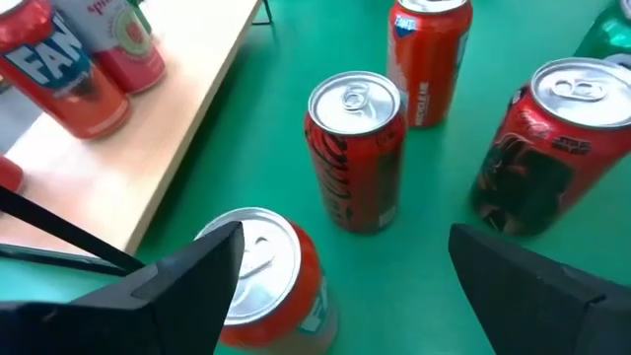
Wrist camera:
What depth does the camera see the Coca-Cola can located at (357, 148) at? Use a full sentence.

The estimated depth of the Coca-Cola can located at (357, 148) from the camera is 17.9 centimetres.

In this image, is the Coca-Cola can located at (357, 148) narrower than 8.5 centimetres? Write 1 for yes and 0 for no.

1

